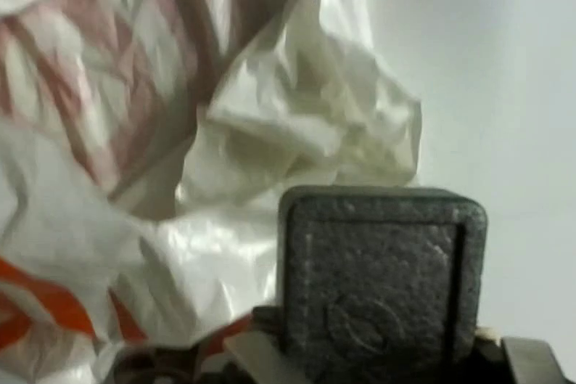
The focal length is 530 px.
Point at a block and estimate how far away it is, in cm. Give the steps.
Position in the image: (383, 264)
Opposite edges: (280, 319), (476, 324)
Size in the image = sqrt((476 - 280)^2 + (324 - 319)^2) = 196 px
Real size: about 4.6 cm
Depth = focal length * real size / size in the image = 530 * 4.6 / 196 = 12.4 cm
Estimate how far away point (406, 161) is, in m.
0.310
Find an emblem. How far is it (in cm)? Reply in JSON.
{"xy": [365, 324], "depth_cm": 12.4}
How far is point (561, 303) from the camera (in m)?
0.330
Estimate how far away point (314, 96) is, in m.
0.303
